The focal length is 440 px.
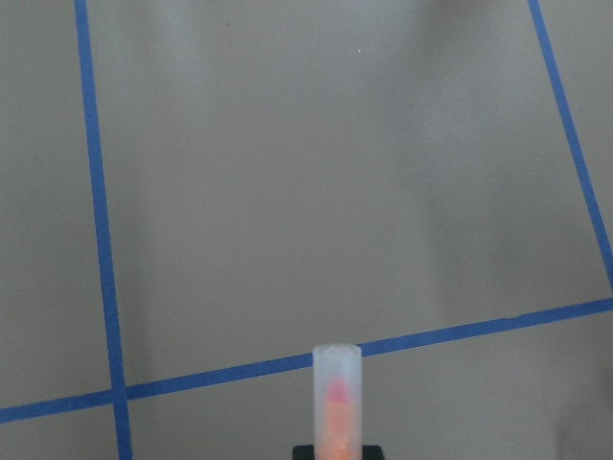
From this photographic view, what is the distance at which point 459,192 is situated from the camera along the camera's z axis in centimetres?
37.0

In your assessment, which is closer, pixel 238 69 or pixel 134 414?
pixel 134 414

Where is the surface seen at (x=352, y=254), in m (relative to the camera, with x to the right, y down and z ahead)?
(0.037, 0.018, 0.355)

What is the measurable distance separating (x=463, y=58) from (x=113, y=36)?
0.30 metres

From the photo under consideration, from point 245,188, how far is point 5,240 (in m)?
0.19

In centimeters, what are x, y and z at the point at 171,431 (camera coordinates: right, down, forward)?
(-9.8, 14.6, 32.4)

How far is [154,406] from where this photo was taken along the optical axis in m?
0.33

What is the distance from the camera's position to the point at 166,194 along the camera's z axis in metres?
0.35

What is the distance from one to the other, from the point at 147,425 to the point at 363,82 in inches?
12.61

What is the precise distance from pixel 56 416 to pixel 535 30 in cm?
50.6

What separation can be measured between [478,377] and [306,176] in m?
0.21

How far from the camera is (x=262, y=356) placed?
1.108ft

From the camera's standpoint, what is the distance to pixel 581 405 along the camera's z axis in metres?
0.35

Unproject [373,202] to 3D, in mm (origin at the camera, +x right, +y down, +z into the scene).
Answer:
(54, -24, 363)

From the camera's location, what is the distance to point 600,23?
40.6cm

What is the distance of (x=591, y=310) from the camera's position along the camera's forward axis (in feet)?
1.19

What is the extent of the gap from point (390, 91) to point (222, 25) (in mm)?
154

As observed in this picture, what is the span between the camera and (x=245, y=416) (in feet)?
1.08

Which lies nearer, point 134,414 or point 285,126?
point 134,414

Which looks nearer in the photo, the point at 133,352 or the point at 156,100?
the point at 133,352

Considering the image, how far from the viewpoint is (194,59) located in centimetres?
37.3
